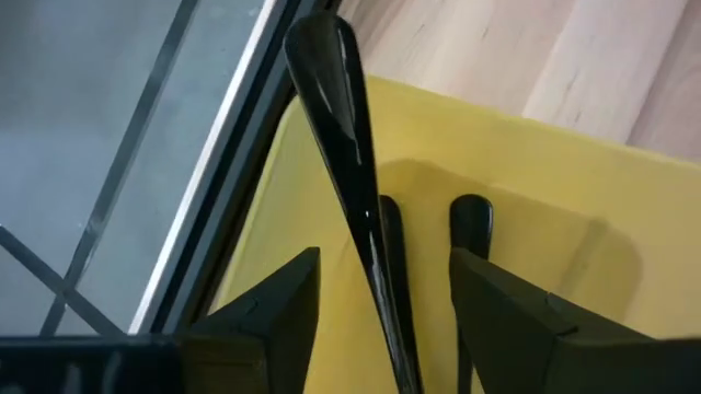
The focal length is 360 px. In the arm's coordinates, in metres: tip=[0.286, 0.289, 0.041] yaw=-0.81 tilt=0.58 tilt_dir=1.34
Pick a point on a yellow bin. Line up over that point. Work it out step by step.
Yellow bin: at (595, 200)
Spot straight below the gripper: (386, 262)
Gap right in the image ~ 0.068 m
Gap up in the image ~ 0.021 m
Image right, in the arm's axes = (cos(yaw), sin(yaw)) = (cos(-0.81), sin(-0.81)) = (0.689, -0.724)
Image up, in the arm's axes = (-sin(yaw), cos(yaw)) = (0.724, 0.689)
Move = gap right * image right + gap up * image up = 0.068 * (0.689, -0.724) + 0.021 * (0.724, 0.689) = (0.062, -0.035) m
Target = tip + move = (0.286, 0.289) + (0.062, -0.035) = (0.348, 0.254) m
Length of the move = sqrt(0.062**2 + (-0.035)**2) = 0.071 m
Lined up to begin with (within 0.02 m)? 0.071 >= 0.02, so no
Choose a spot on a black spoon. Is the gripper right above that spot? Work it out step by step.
Black spoon: at (322, 54)
Spot straight below the gripper: (386, 262)
Gap right in the image ~ -0.005 m
Gap up in the image ~ 0.051 m
Image right, in the arm's axes = (cos(yaw), sin(yaw)) = (cos(-0.81), sin(-0.81)) = (0.689, -0.724)
Image up, in the arm's axes = (-sin(yaw), cos(yaw)) = (0.724, 0.689)
Move = gap right * image right + gap up * image up = -0.005 * (0.689, -0.724) + 0.051 * (0.724, 0.689) = (0.033, 0.039) m
Target = tip + move = (0.286, 0.289) + (0.033, 0.039) = (0.319, 0.328) m
Length of the move = sqrt(0.033**2 + 0.039**2) = 0.051 m
Lined up (within 0.02 m)? 0.051 >= 0.02, so no
